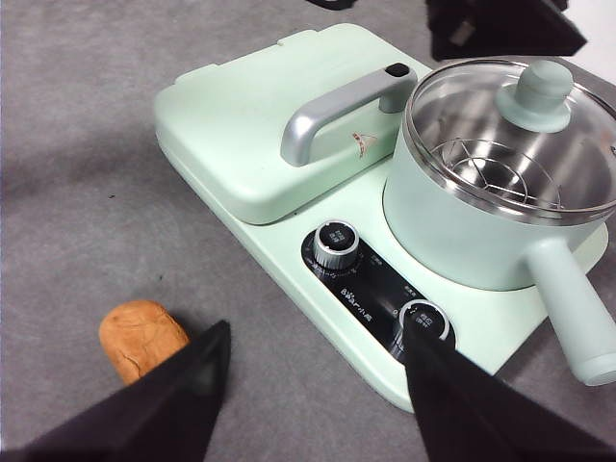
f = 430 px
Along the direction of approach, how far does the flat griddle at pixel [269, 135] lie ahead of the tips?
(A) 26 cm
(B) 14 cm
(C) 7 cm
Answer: A
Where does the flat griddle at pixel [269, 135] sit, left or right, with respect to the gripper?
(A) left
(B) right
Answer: A
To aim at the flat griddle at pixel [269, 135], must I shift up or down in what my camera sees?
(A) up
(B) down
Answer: A
